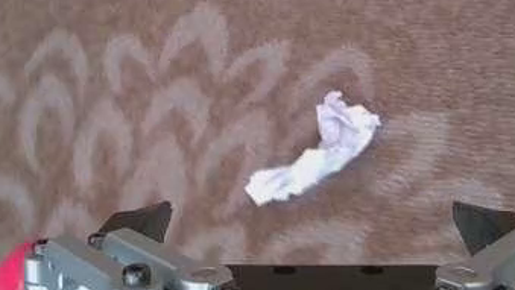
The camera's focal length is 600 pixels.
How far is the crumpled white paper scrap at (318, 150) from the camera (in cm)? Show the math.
Real size ≈ 6.9 cm
Endpoints: (272, 201), (361, 105)
Apparent size = √((361 - 272)² + (201 - 105)²) = 131 px
Distance from the camera = focal length · real size / apparent size = 600 · 6.9 / 131 = 31.6 cm
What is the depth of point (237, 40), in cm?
36.2
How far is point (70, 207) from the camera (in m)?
0.33
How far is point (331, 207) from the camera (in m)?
0.30
